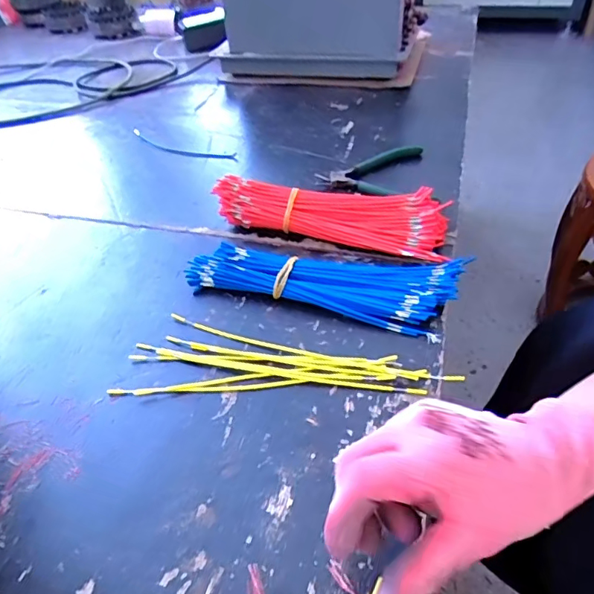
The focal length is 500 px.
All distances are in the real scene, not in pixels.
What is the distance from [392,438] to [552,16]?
264.5cm

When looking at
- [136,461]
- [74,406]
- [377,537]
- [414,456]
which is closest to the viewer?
[414,456]

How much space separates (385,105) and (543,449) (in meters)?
0.651

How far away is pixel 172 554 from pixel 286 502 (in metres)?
0.079

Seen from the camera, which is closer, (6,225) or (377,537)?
(377,537)

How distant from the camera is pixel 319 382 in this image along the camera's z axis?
40.3cm

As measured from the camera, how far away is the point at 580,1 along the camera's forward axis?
217.6 cm

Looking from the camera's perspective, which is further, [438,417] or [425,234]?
[425,234]

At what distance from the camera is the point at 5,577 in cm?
31.7

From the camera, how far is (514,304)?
1195mm

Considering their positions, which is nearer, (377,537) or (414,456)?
(414,456)

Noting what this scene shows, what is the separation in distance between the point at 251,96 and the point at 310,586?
74.5 centimetres

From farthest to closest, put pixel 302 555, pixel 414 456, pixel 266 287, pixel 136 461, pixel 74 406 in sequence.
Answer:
pixel 266 287 > pixel 74 406 > pixel 136 461 > pixel 302 555 > pixel 414 456

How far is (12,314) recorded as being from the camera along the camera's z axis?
49.1 cm

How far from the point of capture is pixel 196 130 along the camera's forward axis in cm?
76.6

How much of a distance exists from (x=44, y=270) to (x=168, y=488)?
12.01 inches

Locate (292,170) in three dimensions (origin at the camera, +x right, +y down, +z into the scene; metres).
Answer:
(-0.005, -0.168, 0.662)

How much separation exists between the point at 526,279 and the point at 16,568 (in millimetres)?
1221

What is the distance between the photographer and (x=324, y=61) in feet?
2.715

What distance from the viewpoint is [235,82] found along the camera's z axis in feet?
2.967

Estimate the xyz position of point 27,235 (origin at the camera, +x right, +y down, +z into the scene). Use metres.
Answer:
(-0.314, -0.071, 0.579)

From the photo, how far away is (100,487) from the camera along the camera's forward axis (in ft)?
1.168

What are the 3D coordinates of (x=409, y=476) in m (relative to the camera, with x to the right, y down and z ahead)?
(0.052, 0.083, 0.232)
